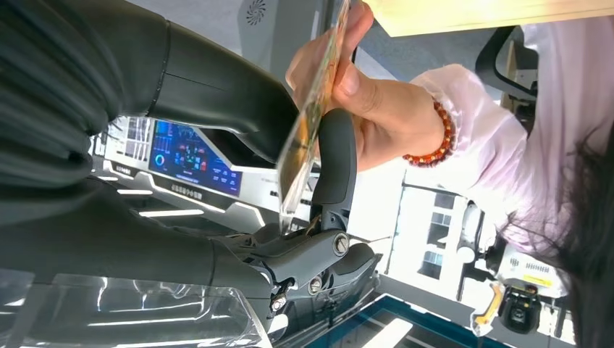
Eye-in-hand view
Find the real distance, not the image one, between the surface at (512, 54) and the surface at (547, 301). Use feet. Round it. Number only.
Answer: 5
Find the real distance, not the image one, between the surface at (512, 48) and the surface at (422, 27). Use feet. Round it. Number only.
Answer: 7
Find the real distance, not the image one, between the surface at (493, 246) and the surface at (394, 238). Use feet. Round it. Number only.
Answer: 13
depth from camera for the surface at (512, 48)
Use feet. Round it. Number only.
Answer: 7
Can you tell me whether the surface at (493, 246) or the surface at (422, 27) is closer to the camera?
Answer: surface at (422, 27)
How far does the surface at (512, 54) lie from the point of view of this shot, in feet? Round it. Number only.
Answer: 7
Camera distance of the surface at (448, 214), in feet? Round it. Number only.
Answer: 16
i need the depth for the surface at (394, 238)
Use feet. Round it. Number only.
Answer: 18
